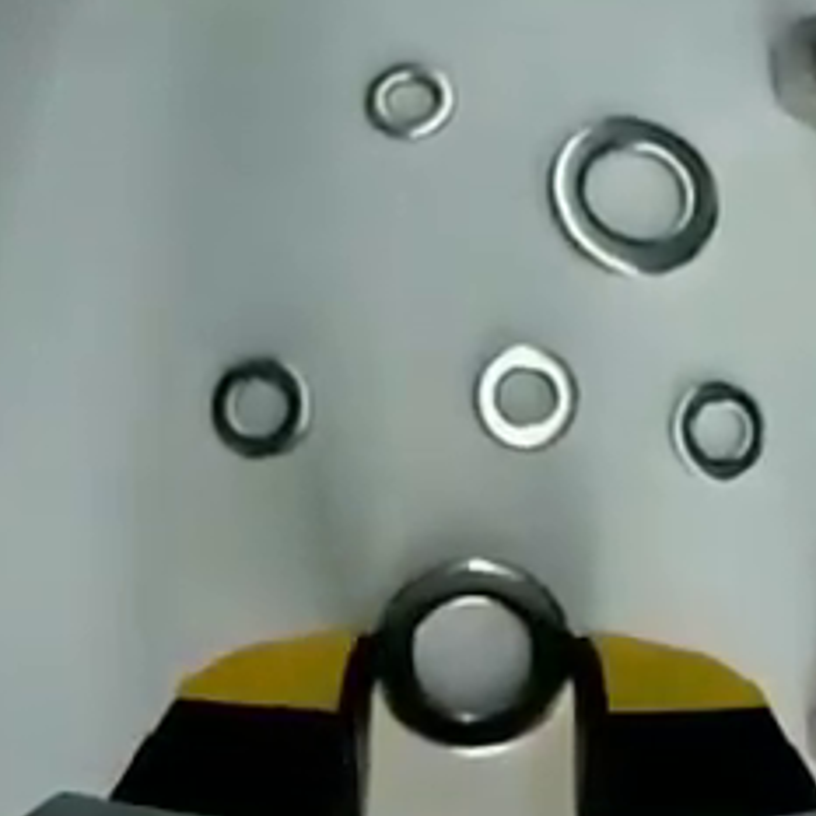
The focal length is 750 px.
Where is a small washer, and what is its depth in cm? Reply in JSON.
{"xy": [253, 372], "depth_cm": 13.6}
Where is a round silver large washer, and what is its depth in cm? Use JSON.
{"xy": [642, 257], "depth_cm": 14.1}
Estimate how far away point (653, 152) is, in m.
0.149
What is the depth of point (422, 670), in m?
0.119
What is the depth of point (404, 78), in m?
0.155
